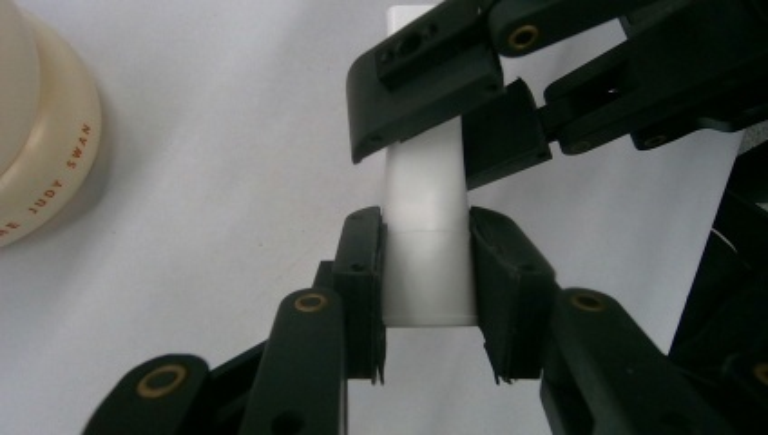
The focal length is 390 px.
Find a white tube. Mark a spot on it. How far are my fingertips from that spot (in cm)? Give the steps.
Where the fingertips would meet: pixel (417, 243), depth ≈ 11.4 cm
White tube: pixel (428, 294), depth ≈ 8.1 cm
Ahead = object depth - fingertip depth = 8.1 - 11.4 = -3.3 cm
Right of the fingertips ≈ -0.1 cm
Down from the fingertips ≈ 0.8 cm
Distance = sqrt(ahead^2 + right^2 + down^2) = sqrt((-3.3)^2 + (-0.1)^2 + 0.8^2) = 3.4 cm
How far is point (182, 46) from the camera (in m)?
0.18
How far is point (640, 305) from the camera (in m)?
0.18
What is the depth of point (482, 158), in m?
0.11
